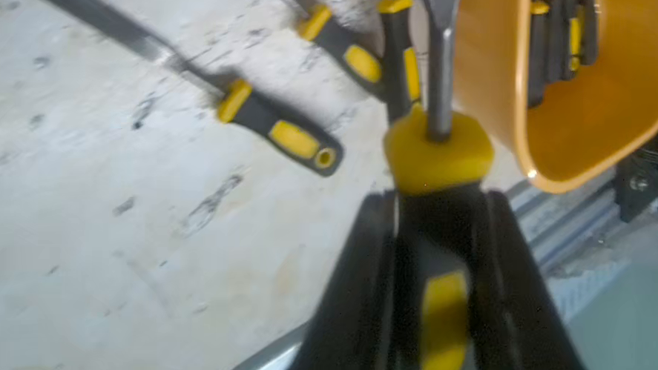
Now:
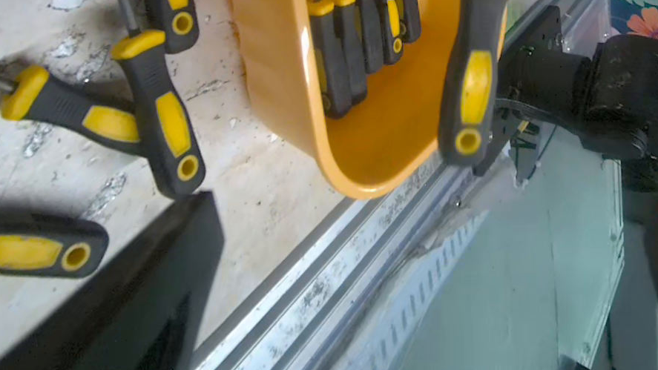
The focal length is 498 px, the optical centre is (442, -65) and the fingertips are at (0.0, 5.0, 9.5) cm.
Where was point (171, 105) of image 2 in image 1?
[412, 58]
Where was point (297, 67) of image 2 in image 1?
[510, 52]
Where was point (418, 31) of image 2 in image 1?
[593, 56]
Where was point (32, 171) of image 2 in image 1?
[302, 84]
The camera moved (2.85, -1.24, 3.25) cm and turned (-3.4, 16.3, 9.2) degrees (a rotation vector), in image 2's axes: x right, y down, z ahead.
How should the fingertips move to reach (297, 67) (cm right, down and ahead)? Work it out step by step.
Same point in image 1: (510, 52)
Lens distortion: small
Without the rotation = (510, 52) rotated by (3.4, -16.3, -9.2) degrees = (383, 20)
Shift in x = 383 − 297 = 86 px
Pixels from centre = 383 − 442 = -59 px
Depth = (focal length × move right − pixels from centre × move ahead) ÷ shift = (498 × 2.85 − (-59) × 3.25) ÷ 86 = (1419.3 − (-191.75)) ÷ 86 = 1611.05 ÷ 86 = 18.7 cm
Right of the camera ≈ -5.4 cm
Down from the camera ≈ 4.7 cm
From the fingertips = (right, down, depth) − fingertips = (-5.4, 4.7, 18.7) − (0.0, 5.0, 9.5) = (-5.4, -0.3, 9.2) cm
Is that point where the fingertips would close? no
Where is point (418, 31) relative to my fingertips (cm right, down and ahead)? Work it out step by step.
Same point in image 1: (593, 56)
Lens distortion: small
Without the rotation = (593, 56) rotated by (3.4, -16.3, -9.2) degrees = (461, 7)
Shift in x = 461 − 418 = 43 px
Pixels from centre = 461 − 442 = 19 px
Depth = (focal length × move right − pixels from centre × move ahead) ÷ shift = (498 × 2.85 − 19 × 3.25) ÷ 43 = (1419.3 − 61.75) ÷ 43 = 1357.55 ÷ 43 = 31.6 cm
Right of the camera ≈ -1.5 cm
Down from the camera ≈ 5.7 cm
From the fingertips = (right, down, depth) − fingertips = (-1.5, 5.7, 31.6) − (0.0, 5.0, 9.5) = (-1.5, 0.7, 22.1) cm
Is that point where the fingertips would close? no
